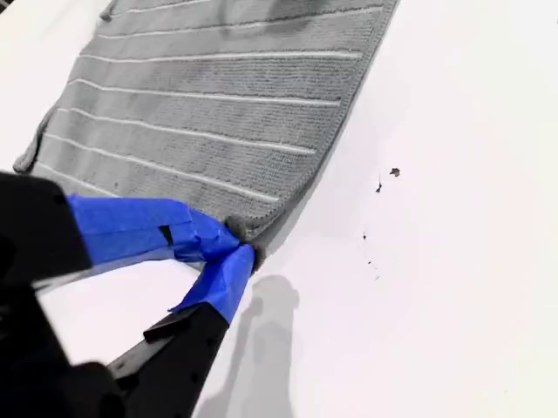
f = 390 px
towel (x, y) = (217, 104)
